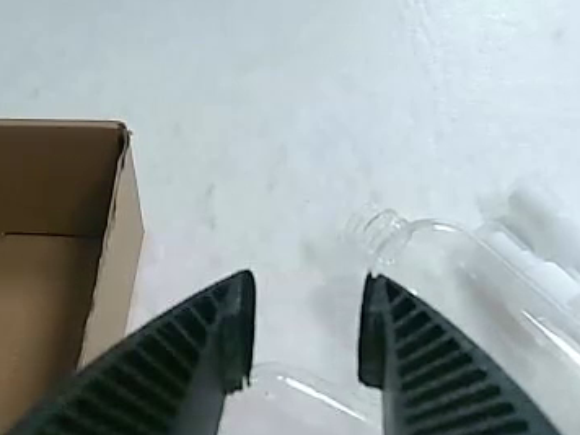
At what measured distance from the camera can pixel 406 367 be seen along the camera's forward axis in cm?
10.9

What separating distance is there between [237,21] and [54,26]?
0.091 meters

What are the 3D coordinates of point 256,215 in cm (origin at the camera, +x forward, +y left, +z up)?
(28.0, 1.3, 0.1)

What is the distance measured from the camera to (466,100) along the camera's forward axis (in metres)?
0.324

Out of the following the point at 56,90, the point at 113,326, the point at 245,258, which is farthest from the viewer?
the point at 56,90

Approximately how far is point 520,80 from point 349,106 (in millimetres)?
81

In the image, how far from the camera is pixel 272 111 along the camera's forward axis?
0.320 m

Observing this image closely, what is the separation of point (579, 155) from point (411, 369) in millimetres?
222

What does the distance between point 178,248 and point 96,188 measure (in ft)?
0.129

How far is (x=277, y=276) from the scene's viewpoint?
10.28 inches

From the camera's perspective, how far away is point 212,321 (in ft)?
0.406

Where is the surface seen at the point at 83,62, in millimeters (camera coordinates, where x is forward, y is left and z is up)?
(344, 97, 73)

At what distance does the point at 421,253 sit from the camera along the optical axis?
26.0 cm

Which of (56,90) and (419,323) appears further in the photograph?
(56,90)

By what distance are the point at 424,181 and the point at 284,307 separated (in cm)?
8.1

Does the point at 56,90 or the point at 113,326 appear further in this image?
the point at 56,90

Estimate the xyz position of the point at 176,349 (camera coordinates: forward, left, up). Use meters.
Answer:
(0.114, 0.017, -0.020)

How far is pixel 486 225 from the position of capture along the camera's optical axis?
276 mm

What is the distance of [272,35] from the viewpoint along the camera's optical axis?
0.358 meters

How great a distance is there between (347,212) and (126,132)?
0.094m

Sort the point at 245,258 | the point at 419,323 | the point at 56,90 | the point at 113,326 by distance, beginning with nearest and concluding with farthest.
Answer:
the point at 419,323
the point at 113,326
the point at 245,258
the point at 56,90

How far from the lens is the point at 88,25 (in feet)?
1.199

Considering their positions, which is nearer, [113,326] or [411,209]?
[113,326]
